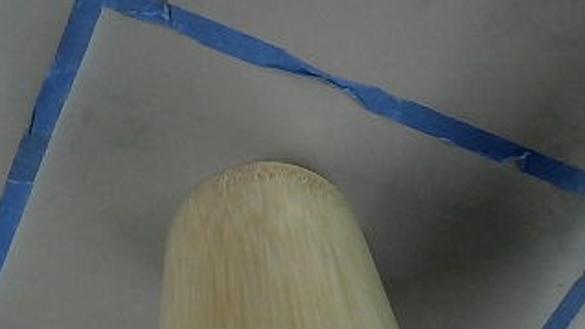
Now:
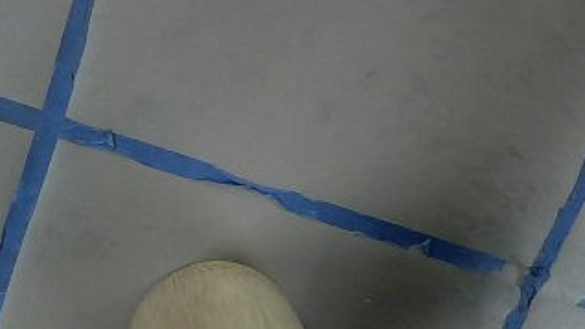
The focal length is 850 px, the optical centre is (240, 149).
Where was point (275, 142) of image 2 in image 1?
[360, 27]
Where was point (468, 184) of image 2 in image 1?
[581, 92]
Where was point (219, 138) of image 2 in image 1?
[295, 19]
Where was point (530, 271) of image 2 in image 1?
out of view
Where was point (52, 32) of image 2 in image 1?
out of view
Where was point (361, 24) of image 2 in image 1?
out of view
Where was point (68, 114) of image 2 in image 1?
out of view
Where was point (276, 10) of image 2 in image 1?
out of view
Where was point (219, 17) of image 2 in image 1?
out of view
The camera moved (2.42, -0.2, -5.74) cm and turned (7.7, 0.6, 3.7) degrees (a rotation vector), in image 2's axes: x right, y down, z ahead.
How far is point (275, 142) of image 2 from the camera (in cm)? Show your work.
Match in image 1: (360, 27)
Lens distortion: small
Without the rotation = (360, 27) rotated by (-7.7, -0.6, -3.7) degrees = (345, 135)
Parallax in x = 345 − 275 = 70 px
Pixels from centre = 345 − 240 = 105 px
Depth = (focal length × move right − pixels from centre × move ahead) ÷ parallax = (850 × 2.42 − 105 × (-5.74)) ÷ 70 = (2057 − (-602.7)) ÷ 70 = 2659.7 ÷ 70 = 38.0 cm
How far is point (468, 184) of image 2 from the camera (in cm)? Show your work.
Match in image 1: (581, 92)
Lens distortion: small
Without the rotation = (581, 92) rotated by (-7.7, -0.6, -3.7) degrees = (569, 185)
Parallax in x = 569 − 468 = 101 px
Pixels from centre = 569 − 240 = 329 px
Depth = (focal length × move right − pixels from centre × move ahead) ÷ parallax = (850 × 2.42 − 329 × (-5.74)) ÷ 101 = (2057 − (-1888.46)) ÷ 101 = 3945.46 ÷ 101 = 39.1 cm
